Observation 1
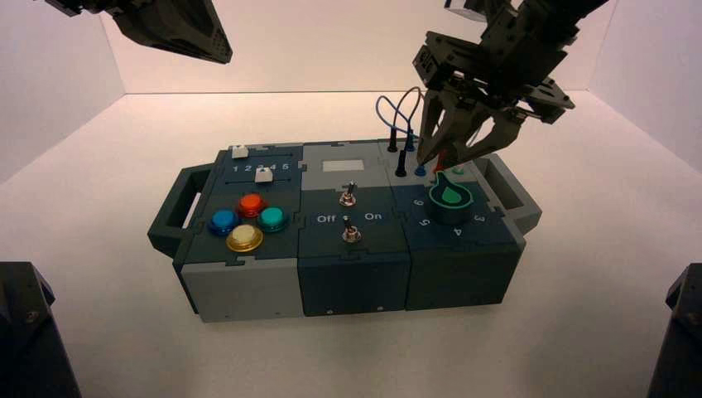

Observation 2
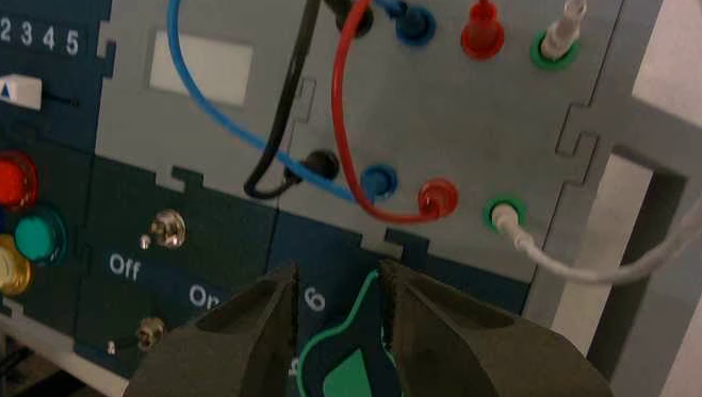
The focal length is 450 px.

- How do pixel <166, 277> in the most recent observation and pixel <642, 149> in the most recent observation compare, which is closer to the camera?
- pixel <642, 149> in the most recent observation
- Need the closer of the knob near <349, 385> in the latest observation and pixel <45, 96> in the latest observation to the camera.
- the knob near <349, 385> in the latest observation
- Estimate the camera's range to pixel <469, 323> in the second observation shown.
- 9.3 cm
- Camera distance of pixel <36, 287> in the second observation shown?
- 22.6 cm
